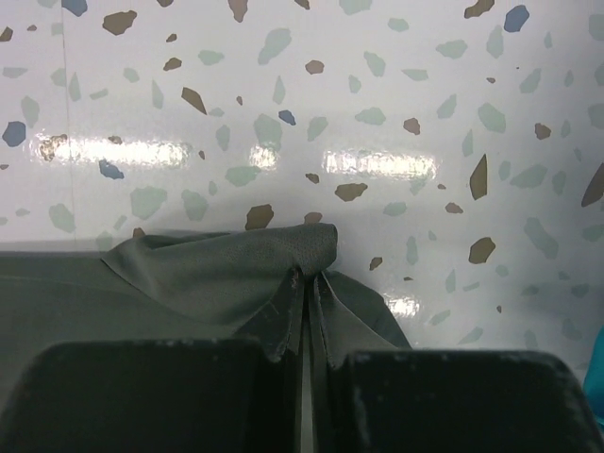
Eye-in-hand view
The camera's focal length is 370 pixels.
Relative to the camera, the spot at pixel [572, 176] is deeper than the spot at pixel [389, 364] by 19.3 centimeters.
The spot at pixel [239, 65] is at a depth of 20.9 centimeters.
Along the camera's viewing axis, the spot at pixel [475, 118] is 21.8 centimeters out.
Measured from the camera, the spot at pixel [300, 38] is 20.7 centimeters away.
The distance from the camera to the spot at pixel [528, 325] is 24.3 centimeters.
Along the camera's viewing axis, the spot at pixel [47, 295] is 22.6 centimeters out.
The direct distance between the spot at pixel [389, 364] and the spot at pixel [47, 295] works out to 25.8 centimeters.
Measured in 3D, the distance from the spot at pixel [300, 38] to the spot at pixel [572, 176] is 18.4 centimeters.
